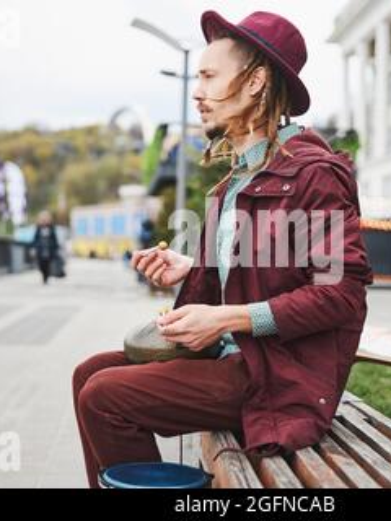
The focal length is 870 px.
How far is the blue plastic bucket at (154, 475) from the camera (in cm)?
189.0
